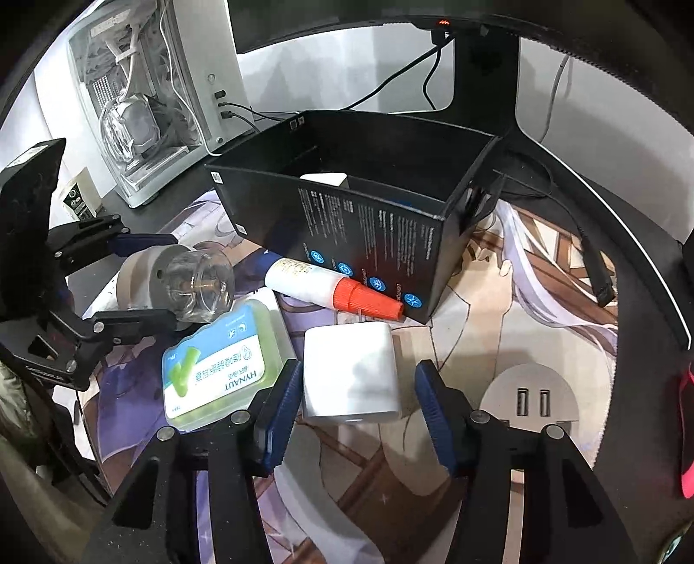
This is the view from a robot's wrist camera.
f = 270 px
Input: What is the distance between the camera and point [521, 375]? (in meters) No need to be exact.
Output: I'd estimate 0.11 m.
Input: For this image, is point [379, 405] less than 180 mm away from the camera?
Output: Yes.
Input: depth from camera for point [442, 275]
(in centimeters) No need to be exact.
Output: 13 cm.
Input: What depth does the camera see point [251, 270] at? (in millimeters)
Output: Close to 185 mm.
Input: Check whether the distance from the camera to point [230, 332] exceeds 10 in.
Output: No.
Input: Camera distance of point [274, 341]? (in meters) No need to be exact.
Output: 0.12 m, roughly.
